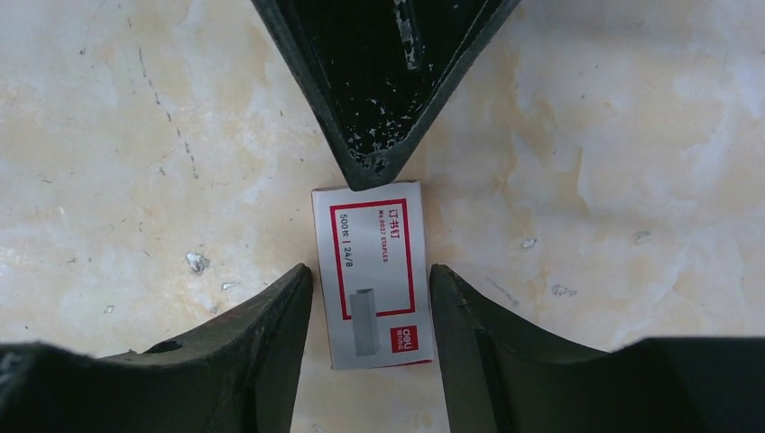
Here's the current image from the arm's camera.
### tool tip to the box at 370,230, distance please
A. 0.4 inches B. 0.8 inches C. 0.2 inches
B.

